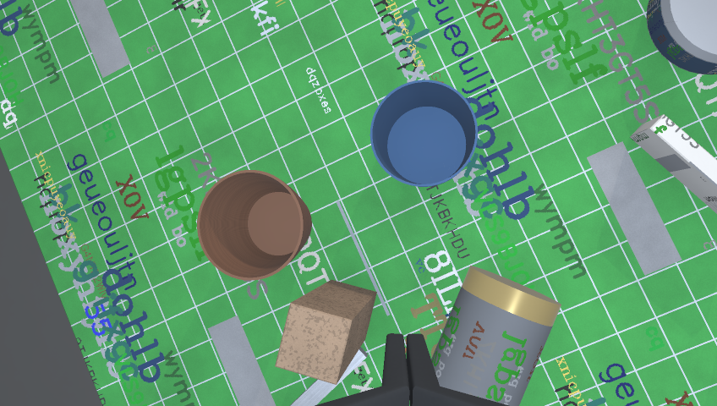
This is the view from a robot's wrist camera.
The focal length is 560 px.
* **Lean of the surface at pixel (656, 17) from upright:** 0°
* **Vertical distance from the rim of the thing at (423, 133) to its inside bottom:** 6.3 cm
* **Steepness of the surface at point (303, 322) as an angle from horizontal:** 0°
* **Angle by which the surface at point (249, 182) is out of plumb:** 9°
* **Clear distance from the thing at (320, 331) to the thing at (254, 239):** 2.3 cm
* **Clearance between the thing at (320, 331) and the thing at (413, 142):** 8.2 cm
